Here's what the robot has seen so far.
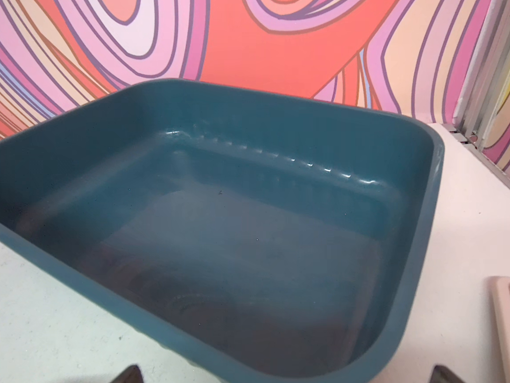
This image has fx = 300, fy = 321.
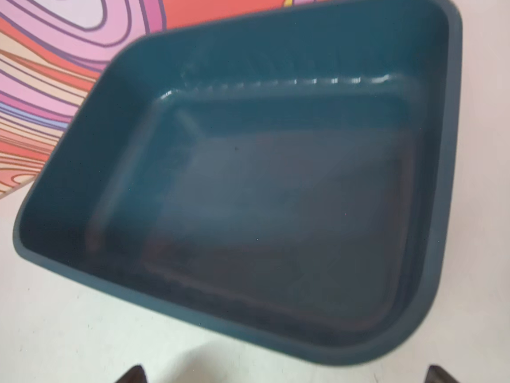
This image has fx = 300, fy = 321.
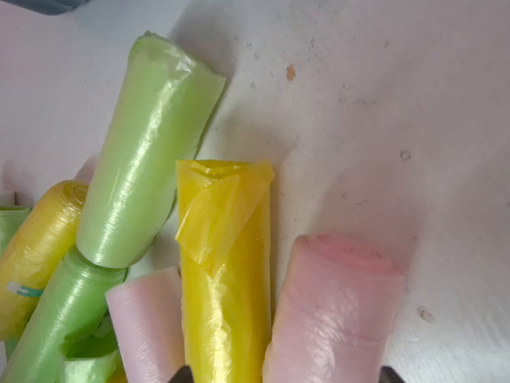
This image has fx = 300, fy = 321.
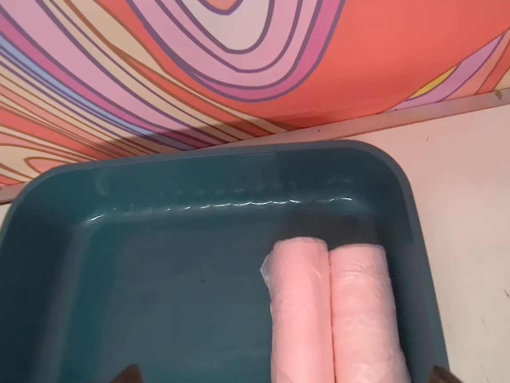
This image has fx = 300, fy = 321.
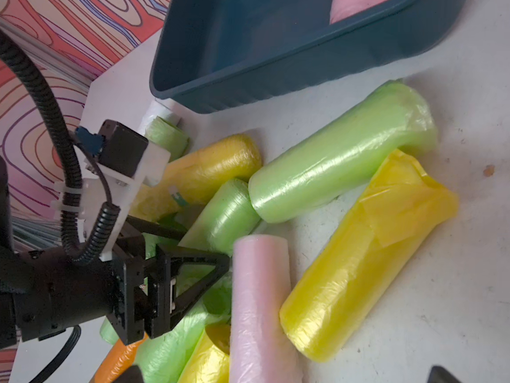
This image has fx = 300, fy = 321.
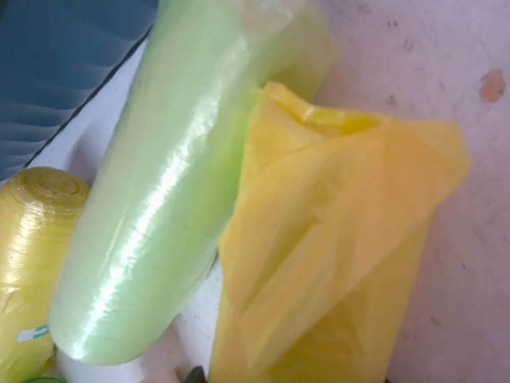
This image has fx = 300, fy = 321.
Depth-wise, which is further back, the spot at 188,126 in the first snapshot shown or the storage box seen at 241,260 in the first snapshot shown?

the spot at 188,126 in the first snapshot shown

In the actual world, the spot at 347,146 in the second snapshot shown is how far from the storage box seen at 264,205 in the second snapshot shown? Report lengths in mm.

90 mm

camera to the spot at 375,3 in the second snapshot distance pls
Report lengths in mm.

236 mm

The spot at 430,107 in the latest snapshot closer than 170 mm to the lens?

yes

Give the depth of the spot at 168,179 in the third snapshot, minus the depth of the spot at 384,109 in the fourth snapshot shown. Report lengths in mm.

-152 mm

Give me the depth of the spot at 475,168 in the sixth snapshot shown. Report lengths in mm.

79 mm

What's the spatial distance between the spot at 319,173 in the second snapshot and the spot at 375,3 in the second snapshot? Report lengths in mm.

131 mm

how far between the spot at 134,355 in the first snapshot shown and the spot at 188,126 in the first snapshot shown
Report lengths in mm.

277 mm

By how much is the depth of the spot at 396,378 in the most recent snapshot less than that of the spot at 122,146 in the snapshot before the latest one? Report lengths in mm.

147 mm

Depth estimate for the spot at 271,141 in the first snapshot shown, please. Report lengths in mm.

351 mm

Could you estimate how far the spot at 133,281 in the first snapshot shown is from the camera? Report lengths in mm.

240 mm

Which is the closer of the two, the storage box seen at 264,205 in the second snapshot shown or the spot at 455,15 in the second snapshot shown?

the spot at 455,15 in the second snapshot shown

